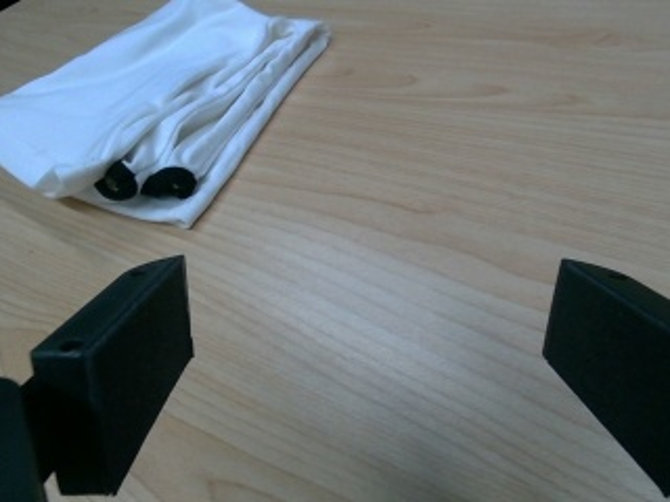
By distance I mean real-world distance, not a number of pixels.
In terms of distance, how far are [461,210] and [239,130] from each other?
0.128 metres

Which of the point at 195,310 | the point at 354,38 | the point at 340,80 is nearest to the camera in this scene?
the point at 195,310

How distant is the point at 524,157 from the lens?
20.4 centimetres

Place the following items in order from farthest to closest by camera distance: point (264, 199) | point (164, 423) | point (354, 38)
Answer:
point (354, 38) > point (264, 199) > point (164, 423)

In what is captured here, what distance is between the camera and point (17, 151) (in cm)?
24.4

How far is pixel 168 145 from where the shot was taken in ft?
0.728

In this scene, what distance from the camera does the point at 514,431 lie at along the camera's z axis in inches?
5.23

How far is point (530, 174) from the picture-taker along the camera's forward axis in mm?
197

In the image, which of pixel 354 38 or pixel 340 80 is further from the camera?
pixel 354 38

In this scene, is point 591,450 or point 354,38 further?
point 354,38

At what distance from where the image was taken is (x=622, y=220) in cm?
17.3

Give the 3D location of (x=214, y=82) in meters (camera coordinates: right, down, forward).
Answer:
(-0.069, -0.096, 0.257)

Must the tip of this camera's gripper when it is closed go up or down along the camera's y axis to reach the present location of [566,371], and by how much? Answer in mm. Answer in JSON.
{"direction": "down", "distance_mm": 18}

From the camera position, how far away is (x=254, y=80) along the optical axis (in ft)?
0.855

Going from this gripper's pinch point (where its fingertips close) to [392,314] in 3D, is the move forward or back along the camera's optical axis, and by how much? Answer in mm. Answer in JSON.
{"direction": "forward", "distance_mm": 52}

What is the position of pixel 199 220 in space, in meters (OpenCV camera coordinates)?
(-0.065, -0.015, 0.216)

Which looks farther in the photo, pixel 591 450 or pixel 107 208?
pixel 107 208

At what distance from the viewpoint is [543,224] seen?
17.9 centimetres

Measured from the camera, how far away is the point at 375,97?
0.842 ft

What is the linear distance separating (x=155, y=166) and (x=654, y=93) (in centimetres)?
23.9

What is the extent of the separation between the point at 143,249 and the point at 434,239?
0.132 m

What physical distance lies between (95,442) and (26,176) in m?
0.218

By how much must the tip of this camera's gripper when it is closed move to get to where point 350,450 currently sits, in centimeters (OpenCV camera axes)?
(-0.2, 5.4, 2.5)

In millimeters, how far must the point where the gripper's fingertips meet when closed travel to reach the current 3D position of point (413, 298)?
60

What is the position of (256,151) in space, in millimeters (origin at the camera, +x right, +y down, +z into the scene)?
(-42, -53, 243)

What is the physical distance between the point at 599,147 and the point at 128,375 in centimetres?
20.7

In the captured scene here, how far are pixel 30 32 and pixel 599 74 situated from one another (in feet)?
1.670
